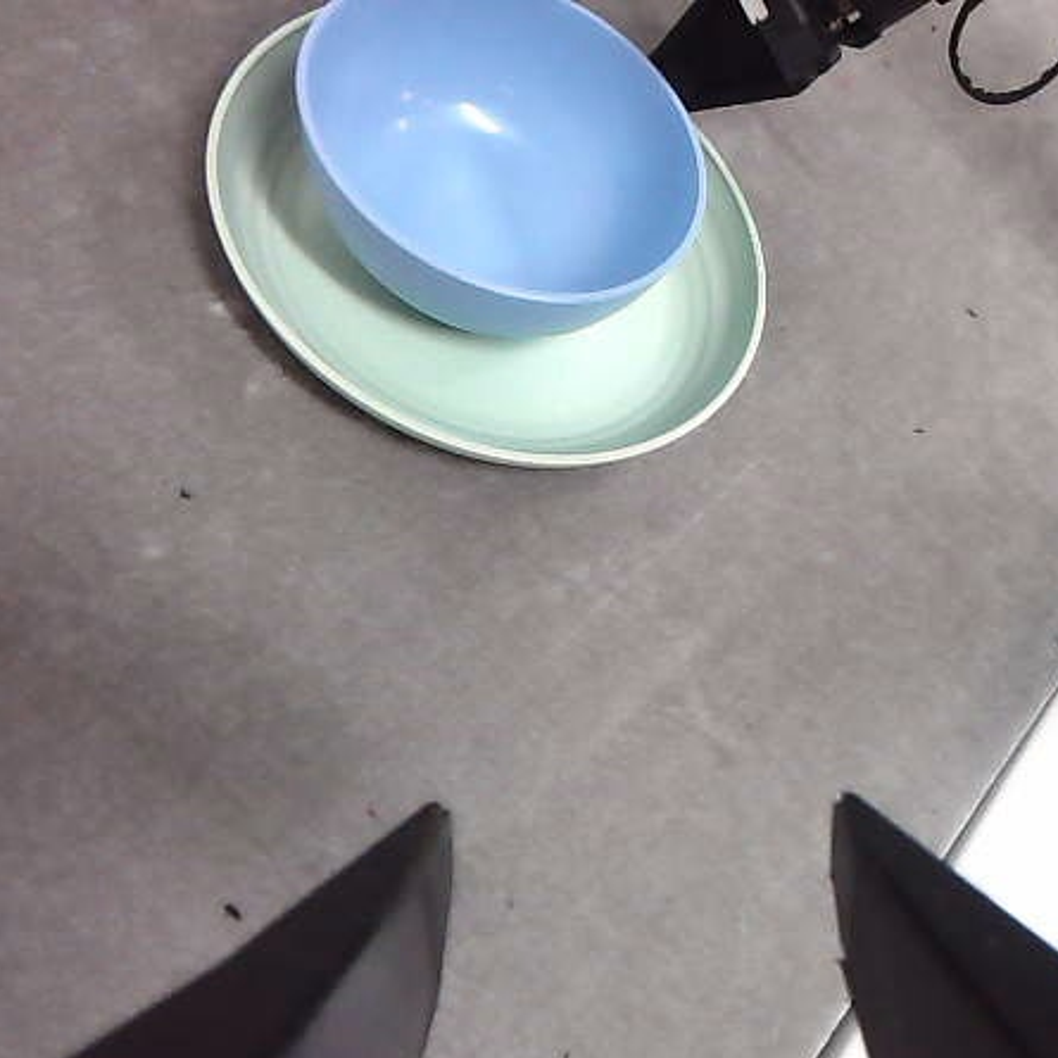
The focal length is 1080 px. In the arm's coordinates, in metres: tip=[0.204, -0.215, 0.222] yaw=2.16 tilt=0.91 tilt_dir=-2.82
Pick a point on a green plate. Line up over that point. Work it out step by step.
Green plate: at (605, 393)
Spot straight below the gripper: (408, 1032)
Error right in the picture: about 0.046 m
Error up in the picture: about 0.216 m
Picture right, in the arm's axes = (cos(yaw), sin(yaw)) = (cos(2.16), sin(2.16)) = (-0.556, 0.831)
Picture up, in the arm's axes = (-sin(yaw), cos(yaw)) = (-0.831, -0.556)
Move = error right * picture right + error up * picture up = 0.046 * (-0.556, 0.831) + 0.216 * (-0.831, -0.556) = (-0.205, -0.082) m
New position = tip + move = (0.204, -0.215) + (-0.205, -0.082) = (-0.001, -0.297) m
Length of the move = sqrt((-0.205)^2 + (-0.082)^2) = 0.221 m
Lined up before moving (within 0.02 m)? 0.221 >= 0.02, so no
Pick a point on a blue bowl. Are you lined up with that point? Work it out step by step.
Blue bowl: at (509, 167)
Spot straight below the gripper: (408, 1032)
Error right in the picture: about 0.002 m
Error up in the picture: about 0.302 m
Picture right, in the arm's axes = (cos(yaw), sin(yaw)) = (cos(2.16), sin(2.16)) = (-0.556, 0.831)
Picture up, in the arm's axes = (-sin(yaw), cos(yaw)) = (-0.831, -0.556)
Move = error right * picture right + error up * picture up = 0.002 * (-0.556, 0.831) + 0.302 * (-0.831, -0.556) = (-0.252, -0.166) m
New position = tip + move = (0.204, -0.215) + (-0.252, -0.166) = (-0.048, -0.381) m
Length of the move = sqrt((-0.252)^2 + (-0.166)^2) = 0.302 m
Lined up (within 0.02 m)? 0.302 >= 0.02, so no
